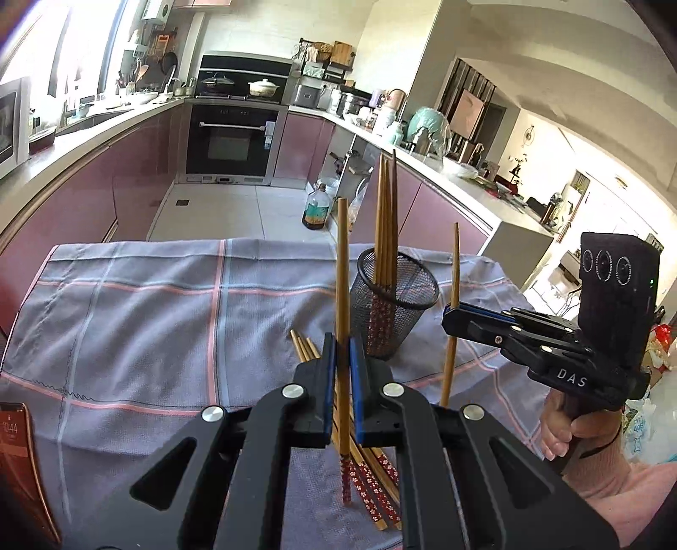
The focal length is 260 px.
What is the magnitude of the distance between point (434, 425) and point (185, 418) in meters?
0.20

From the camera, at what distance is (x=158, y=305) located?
23.4 centimetres

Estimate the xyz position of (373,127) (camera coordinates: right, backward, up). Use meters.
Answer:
(0.235, -1.667, 1.052)

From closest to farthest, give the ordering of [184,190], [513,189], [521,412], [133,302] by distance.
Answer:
[133,302] < [521,412] < [184,190] < [513,189]

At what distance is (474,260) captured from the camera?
54.4 cm

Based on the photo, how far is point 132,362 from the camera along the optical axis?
174 mm

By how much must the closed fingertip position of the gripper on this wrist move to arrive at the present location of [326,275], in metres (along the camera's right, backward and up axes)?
(-0.020, -0.231, 0.031)

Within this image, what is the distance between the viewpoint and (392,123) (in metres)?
1.53

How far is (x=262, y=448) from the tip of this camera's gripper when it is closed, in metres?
0.08

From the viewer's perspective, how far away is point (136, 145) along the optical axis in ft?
2.68

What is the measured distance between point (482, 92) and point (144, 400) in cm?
448.7

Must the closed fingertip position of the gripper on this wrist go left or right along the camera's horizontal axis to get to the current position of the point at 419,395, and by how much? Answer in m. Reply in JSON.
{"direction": "right", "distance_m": 0.026}

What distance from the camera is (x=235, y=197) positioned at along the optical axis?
1.98 metres

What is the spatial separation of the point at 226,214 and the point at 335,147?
0.99 meters

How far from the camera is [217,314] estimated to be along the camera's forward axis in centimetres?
25.8

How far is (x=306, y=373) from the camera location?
93 millimetres

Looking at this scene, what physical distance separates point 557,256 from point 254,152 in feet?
16.00

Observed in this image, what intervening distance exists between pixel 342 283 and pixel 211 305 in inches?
7.68

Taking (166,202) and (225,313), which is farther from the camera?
(166,202)

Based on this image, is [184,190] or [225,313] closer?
[225,313]

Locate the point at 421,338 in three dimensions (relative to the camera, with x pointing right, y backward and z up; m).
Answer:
(0.106, -0.323, -0.086)

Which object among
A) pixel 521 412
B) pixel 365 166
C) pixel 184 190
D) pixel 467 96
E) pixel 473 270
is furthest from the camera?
pixel 467 96

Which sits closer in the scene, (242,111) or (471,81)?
(242,111)

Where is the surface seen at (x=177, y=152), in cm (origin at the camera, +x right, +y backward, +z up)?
(-139.4, -172.7, 102.5)

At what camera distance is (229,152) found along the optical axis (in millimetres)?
1956

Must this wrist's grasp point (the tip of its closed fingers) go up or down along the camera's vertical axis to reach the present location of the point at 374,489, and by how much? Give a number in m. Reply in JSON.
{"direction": "down", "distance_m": 0.146}

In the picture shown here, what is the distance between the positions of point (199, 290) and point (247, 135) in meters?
2.12
